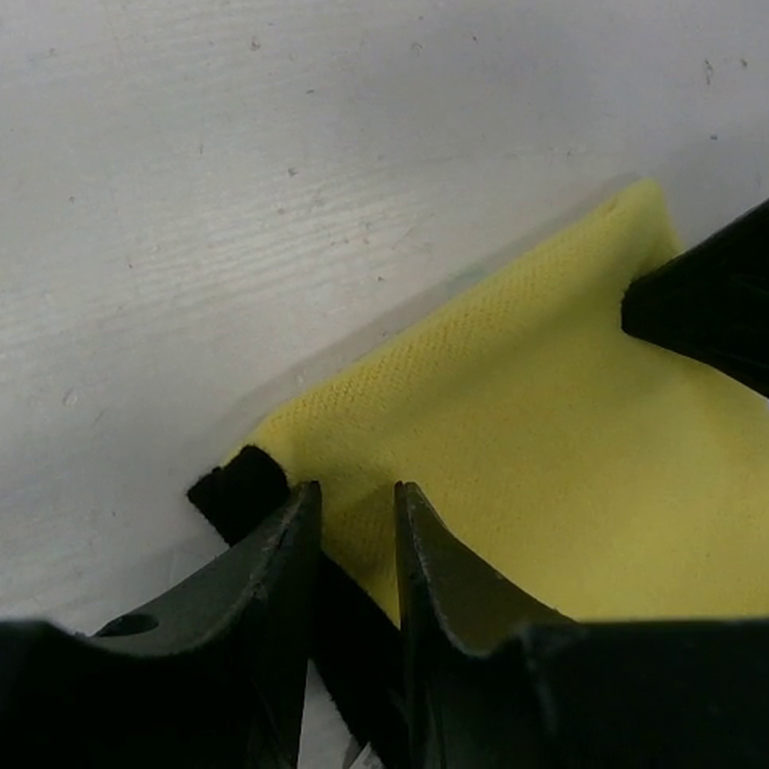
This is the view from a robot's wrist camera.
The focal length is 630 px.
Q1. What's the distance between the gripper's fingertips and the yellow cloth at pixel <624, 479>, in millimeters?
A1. 79 mm

